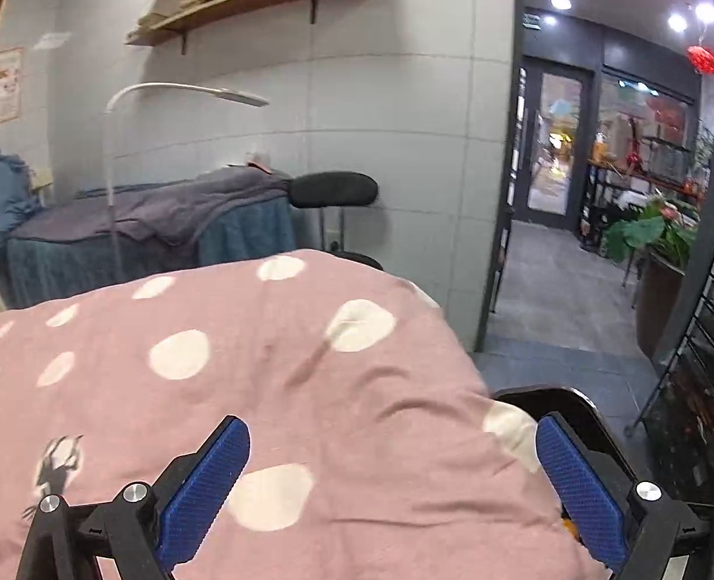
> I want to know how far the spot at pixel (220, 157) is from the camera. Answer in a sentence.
I'd say 1.46 m.
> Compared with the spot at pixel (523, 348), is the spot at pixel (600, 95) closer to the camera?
No
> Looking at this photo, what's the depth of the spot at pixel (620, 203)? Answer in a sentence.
The camera is 2.75 m from the spot at pixel (620, 203).
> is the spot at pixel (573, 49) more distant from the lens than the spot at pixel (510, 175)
Yes
